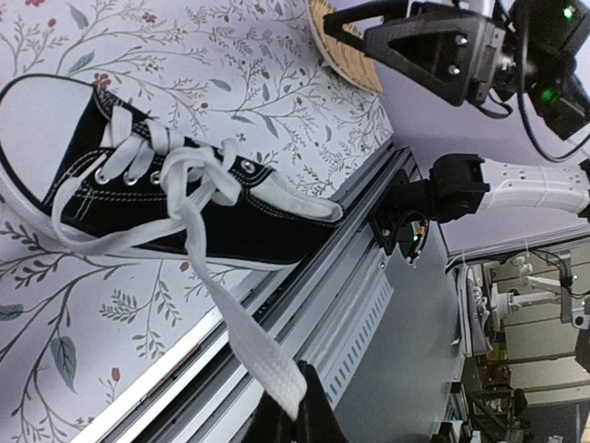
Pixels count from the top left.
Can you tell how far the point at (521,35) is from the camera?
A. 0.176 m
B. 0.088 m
A
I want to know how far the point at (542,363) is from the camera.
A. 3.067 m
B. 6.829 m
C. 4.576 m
A
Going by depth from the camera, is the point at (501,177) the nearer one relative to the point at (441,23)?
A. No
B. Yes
A
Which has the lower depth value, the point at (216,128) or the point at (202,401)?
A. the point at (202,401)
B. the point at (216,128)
A
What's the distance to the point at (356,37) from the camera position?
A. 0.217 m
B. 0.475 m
A
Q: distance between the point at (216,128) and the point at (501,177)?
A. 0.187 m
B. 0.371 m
B
